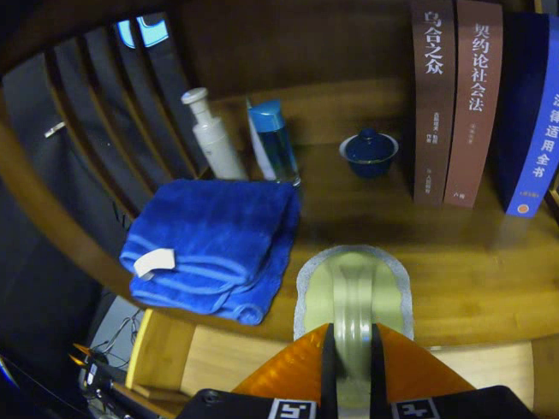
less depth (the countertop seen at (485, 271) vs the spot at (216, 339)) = countertop seen at (485, 271)
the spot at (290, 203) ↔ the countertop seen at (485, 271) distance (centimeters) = 22.5
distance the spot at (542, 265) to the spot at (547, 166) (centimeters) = 11.9
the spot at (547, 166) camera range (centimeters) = 17.4
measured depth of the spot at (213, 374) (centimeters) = 31.9
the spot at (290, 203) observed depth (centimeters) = 31.9
